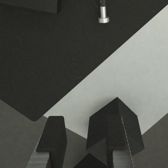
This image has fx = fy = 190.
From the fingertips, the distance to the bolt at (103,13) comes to 24.5 centimeters.
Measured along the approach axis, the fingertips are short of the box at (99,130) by 19.3 centimeters.
